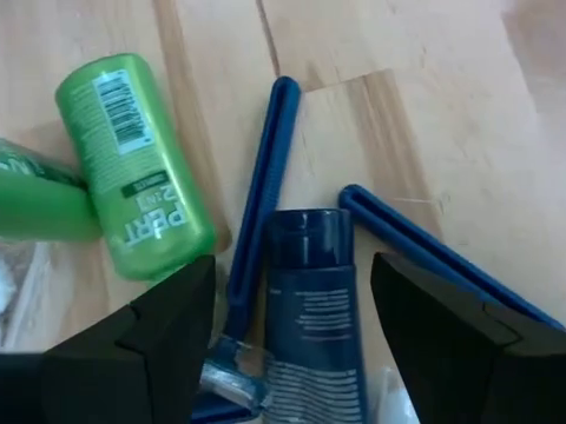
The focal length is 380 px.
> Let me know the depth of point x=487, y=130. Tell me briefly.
From the viewpoint of this photo, point x=487, y=130 is 142 mm away.
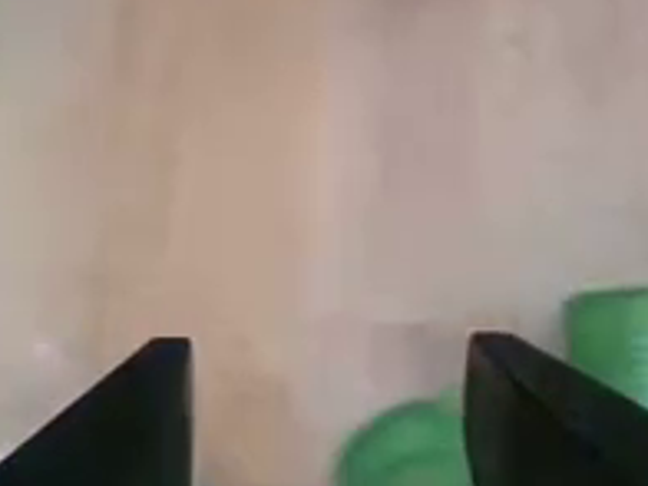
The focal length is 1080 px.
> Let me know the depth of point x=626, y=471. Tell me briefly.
From the viewpoint of this photo, point x=626, y=471 is 80 mm away.
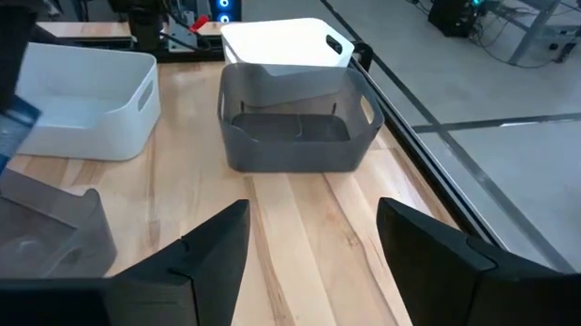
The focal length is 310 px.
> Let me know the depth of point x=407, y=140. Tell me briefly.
From the viewpoint of this photo, point x=407, y=140 is 447 mm away.
